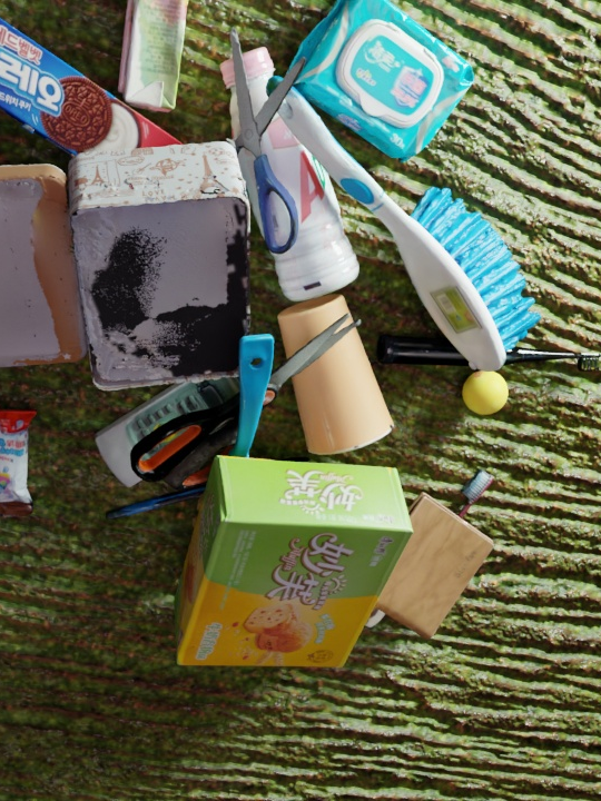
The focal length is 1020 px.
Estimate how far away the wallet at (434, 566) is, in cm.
95.0
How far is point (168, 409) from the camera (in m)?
0.875
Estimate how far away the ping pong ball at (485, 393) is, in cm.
92.0
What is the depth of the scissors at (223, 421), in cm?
83.0
